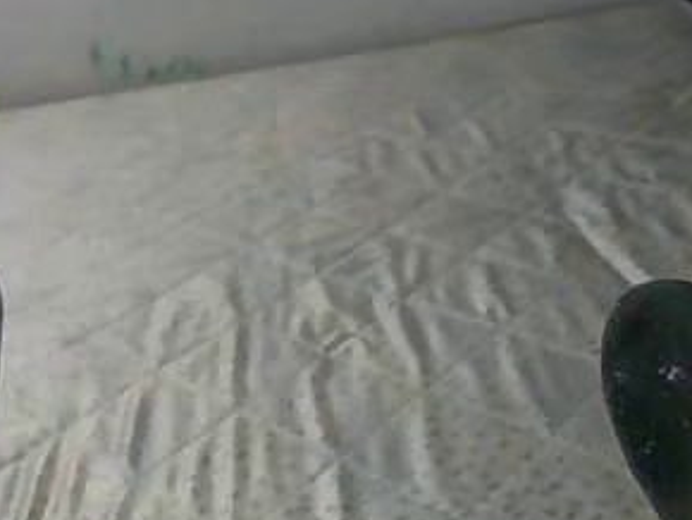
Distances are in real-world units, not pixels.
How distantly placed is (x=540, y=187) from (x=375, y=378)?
320 millimetres

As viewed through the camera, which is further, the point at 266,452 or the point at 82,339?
the point at 82,339

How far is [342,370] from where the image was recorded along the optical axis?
0.75m

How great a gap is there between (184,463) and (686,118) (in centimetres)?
65.9

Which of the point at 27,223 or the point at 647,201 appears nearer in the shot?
the point at 647,201

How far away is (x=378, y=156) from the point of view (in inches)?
42.04

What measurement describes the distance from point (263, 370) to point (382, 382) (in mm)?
97

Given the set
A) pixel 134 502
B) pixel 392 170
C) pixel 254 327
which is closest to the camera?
pixel 134 502

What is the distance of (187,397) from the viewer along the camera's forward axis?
2.445 feet

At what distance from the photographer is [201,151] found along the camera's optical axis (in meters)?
1.15

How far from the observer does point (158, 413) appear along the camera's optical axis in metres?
0.73

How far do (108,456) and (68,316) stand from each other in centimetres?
21.1

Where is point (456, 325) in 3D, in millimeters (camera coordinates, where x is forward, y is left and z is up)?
(787, -87, -53)

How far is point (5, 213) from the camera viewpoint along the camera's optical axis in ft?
3.51

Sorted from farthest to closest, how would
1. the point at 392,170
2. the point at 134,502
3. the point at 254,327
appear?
the point at 392,170 → the point at 254,327 → the point at 134,502

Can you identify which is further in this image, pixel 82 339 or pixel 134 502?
pixel 82 339

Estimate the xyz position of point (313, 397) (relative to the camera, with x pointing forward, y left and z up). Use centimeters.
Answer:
(72.9, 2.5, -10.3)

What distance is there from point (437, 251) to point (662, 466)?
2.598 ft

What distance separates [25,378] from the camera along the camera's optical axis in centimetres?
79.3

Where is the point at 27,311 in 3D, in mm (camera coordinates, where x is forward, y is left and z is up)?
(883, 299, -49)

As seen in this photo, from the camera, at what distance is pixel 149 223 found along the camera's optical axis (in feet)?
3.30

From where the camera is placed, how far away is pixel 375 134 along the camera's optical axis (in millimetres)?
1118

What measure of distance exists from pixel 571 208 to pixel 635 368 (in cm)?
84.1
